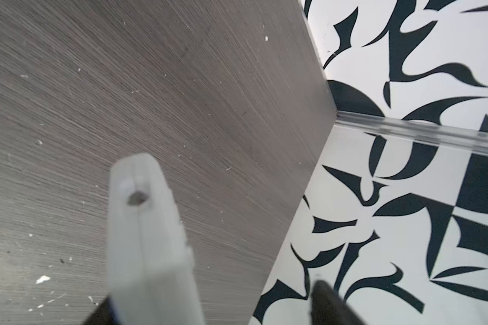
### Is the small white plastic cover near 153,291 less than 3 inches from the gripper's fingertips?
yes

